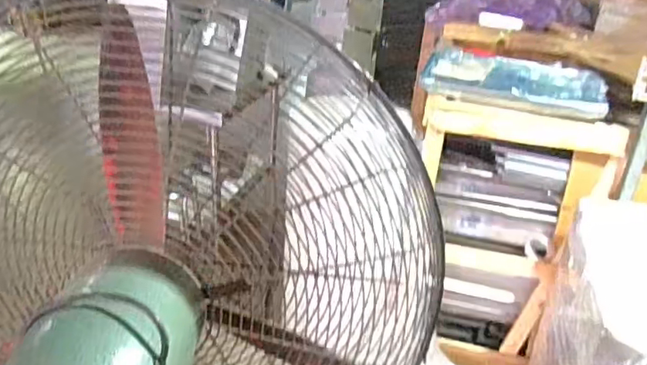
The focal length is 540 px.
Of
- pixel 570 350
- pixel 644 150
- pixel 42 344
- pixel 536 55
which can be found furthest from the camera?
pixel 536 55

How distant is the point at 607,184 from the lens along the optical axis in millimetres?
1685

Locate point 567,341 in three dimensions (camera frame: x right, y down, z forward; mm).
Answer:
(657, 428, 1470)

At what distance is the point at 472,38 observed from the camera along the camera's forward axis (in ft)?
8.566

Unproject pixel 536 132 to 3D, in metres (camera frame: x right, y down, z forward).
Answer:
(0.677, -0.159, 1.734)

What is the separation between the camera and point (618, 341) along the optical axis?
1219 millimetres

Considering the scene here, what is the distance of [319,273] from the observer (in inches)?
23.52

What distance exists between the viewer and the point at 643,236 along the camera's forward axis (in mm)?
1470

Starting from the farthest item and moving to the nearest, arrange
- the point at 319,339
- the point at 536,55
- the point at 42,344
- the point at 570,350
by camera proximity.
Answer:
the point at 536,55 → the point at 570,350 → the point at 319,339 → the point at 42,344

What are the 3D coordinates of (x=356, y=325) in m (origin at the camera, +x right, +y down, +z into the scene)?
(0.037, 0.160, 0.612)

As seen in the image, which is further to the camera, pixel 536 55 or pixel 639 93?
pixel 536 55

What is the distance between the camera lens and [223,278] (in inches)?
23.37

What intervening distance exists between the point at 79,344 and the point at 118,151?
0.724 ft

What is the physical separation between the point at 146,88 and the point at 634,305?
4.024 feet

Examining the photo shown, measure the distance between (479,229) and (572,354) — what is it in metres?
0.578

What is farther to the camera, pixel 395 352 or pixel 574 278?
pixel 574 278

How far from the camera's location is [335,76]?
0.572m

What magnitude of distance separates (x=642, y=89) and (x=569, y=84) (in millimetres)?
308

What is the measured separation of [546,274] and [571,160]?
40.8 cm

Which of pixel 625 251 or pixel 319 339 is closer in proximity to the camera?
pixel 319 339

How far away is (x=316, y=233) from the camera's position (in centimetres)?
59.2

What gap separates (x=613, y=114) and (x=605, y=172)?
0.179 metres

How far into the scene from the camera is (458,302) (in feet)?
6.731
